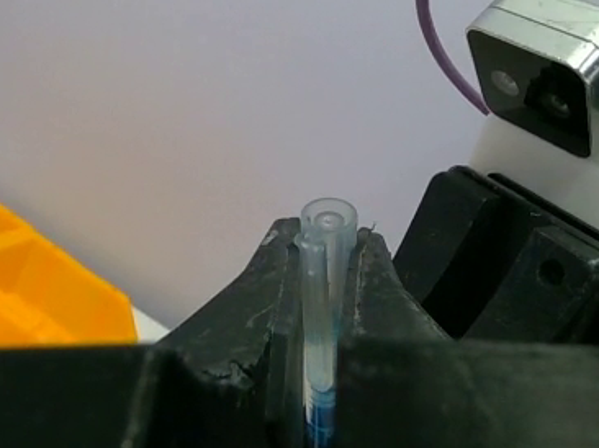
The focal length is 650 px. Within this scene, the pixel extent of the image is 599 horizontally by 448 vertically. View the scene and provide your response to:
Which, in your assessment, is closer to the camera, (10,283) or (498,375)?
(498,375)

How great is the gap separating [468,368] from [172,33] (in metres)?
0.814

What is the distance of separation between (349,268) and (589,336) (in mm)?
103

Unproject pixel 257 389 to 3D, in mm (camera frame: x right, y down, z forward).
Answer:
(-4, 15, 59)

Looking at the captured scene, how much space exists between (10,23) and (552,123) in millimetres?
860

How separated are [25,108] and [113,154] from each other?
5.73 inches

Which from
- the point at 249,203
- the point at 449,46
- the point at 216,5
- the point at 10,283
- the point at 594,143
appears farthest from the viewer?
the point at 249,203

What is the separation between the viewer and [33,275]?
64.1cm

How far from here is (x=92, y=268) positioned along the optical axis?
927mm

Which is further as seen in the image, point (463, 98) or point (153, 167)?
point (153, 167)

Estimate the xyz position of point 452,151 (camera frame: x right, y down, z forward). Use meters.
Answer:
(0.174, -0.083, 0.715)

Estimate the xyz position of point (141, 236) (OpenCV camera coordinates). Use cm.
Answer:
(-20.9, 1.5, 88.6)

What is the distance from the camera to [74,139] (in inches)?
34.72

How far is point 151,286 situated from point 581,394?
89.8cm

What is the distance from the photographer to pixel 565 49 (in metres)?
0.161

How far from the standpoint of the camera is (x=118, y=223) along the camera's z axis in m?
0.892

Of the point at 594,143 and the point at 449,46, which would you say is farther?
the point at 449,46

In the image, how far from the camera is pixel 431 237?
19.1cm

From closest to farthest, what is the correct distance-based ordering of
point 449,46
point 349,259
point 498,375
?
point 498,375, point 349,259, point 449,46

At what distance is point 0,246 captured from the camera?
25.08 inches

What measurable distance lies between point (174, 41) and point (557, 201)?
688 mm

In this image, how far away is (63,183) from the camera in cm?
90.7

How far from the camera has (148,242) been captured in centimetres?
88.5
